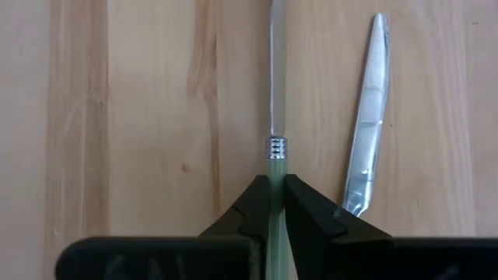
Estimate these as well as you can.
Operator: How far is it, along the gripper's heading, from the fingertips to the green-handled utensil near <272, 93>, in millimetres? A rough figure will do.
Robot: Looks like 26 millimeters.
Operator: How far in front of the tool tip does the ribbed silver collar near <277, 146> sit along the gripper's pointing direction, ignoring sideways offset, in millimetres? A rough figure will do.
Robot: I'd say 10 millimeters.
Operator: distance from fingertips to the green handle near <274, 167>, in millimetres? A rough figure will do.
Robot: Around 7 millimeters to the green handle near <274, 167>.
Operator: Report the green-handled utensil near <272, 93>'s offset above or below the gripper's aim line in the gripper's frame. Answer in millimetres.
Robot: It's 34 millimeters up.
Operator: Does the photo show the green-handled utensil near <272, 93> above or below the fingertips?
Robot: The green-handled utensil near <272, 93> appears above the fingertips in the photo.
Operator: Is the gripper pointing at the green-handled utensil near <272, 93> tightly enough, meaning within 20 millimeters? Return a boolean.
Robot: False
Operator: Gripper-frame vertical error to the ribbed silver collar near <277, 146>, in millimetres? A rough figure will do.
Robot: Jog 14 millimeters up.
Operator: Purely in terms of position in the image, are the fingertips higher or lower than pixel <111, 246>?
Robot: In the image, the fingertips appear higher than pixel <111, 246>.
